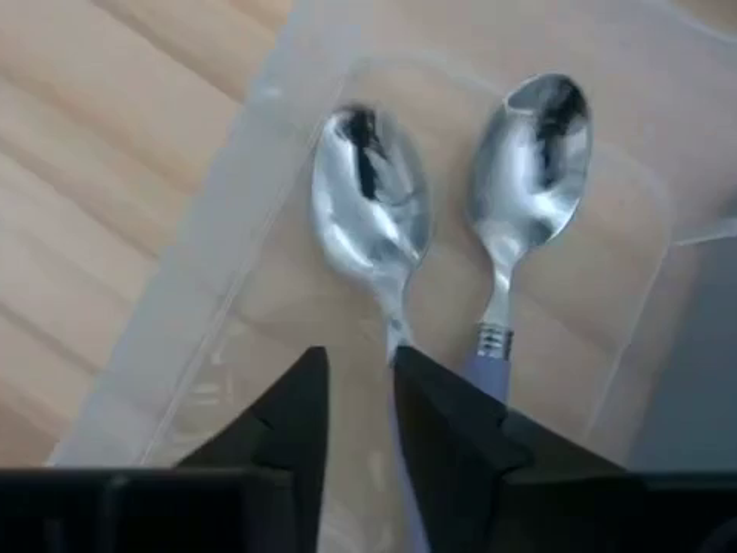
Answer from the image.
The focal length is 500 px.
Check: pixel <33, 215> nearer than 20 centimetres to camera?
yes
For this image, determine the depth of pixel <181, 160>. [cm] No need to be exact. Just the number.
15
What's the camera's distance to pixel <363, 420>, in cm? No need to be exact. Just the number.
15
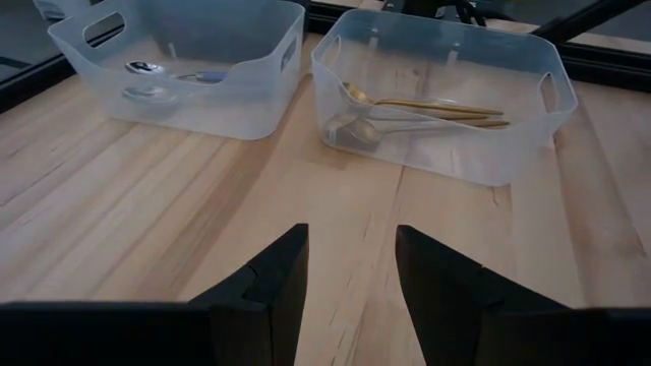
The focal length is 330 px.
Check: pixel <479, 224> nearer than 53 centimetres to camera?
yes
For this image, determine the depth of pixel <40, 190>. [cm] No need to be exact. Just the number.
25
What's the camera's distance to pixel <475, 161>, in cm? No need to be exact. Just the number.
27
